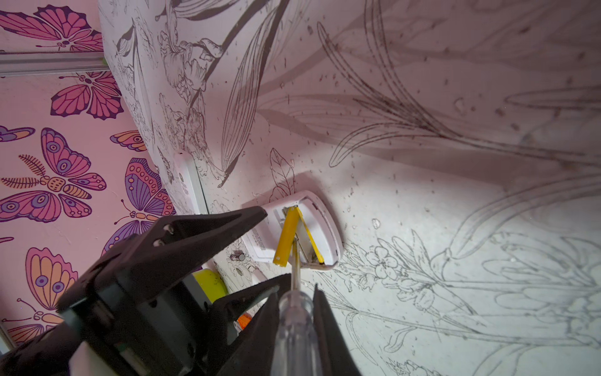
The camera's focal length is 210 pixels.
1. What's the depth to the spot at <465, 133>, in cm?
roughly 8.1 cm
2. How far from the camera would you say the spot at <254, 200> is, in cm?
roughly 23.0 cm
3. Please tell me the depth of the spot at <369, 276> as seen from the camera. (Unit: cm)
roughly 14.6 cm
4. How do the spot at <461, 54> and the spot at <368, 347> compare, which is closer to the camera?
the spot at <461, 54>
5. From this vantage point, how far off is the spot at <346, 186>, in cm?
roughly 13.2 cm
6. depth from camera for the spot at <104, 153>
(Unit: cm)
roughly 57.3 cm
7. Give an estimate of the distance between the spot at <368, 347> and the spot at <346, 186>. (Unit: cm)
roughly 13.8 cm
